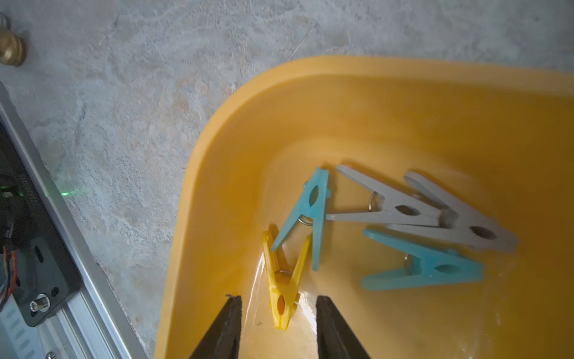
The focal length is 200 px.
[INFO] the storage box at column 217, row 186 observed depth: 9 cm
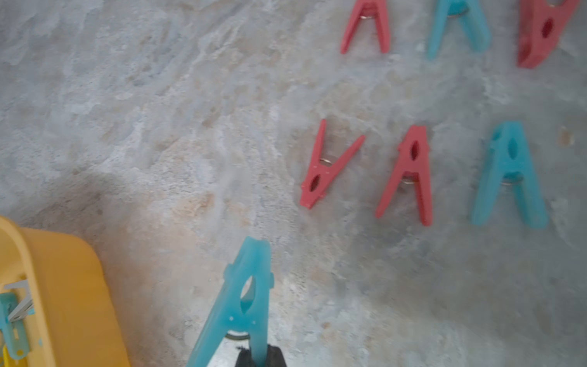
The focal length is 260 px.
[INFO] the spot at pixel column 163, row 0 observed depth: 24 cm
